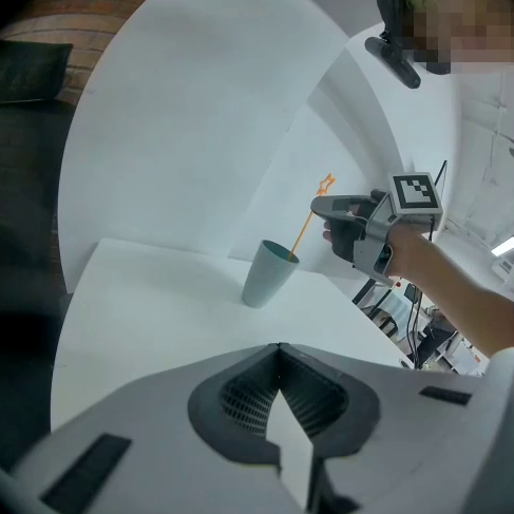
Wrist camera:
The estimated width of the teal cup is 0.07 m.
The maximum extent of the teal cup is roughly 0.13 m.
The teal cup appears at a camera distance of 0.27 m.
Along the camera's viewing axis, the white table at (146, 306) is 0.19 m out.
